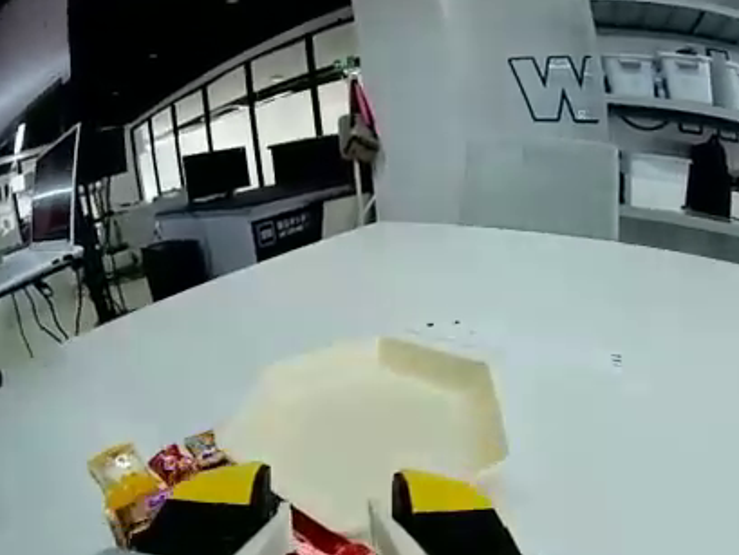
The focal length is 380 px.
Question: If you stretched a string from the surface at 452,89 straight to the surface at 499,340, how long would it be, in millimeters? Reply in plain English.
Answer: A straight line from the surface at 452,89 to the surface at 499,340 would be 2316mm long.

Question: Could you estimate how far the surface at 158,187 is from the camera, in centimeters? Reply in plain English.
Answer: The distance from the camera to the surface at 158,187 is 498.4cm.

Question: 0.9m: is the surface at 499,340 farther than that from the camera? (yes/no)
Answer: no

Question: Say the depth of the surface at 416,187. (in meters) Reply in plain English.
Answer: The z-distance from the camera to the surface at 416,187 is 2.596m.

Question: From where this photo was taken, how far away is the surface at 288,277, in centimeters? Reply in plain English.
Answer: The camera is separated from the surface at 288,277 by 70.9cm.

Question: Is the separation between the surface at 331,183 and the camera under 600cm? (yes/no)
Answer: yes

